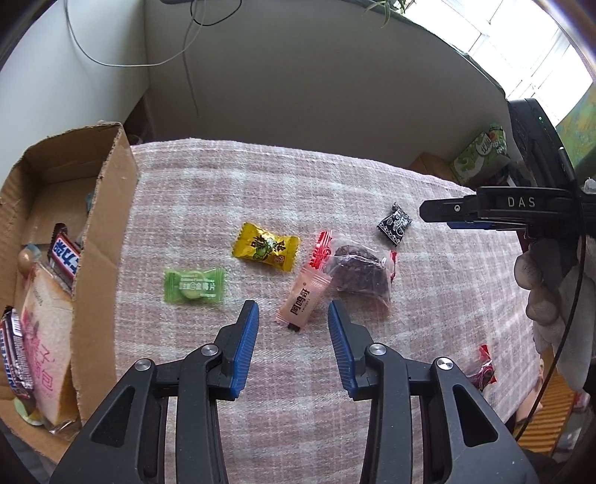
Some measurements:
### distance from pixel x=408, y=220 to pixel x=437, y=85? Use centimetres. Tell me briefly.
Somewhere around 59.7 centimetres.

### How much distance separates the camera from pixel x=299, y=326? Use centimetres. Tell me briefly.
16.2 centimetres or so.

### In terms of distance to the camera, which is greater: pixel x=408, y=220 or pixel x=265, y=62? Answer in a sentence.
The more distant is pixel x=265, y=62.

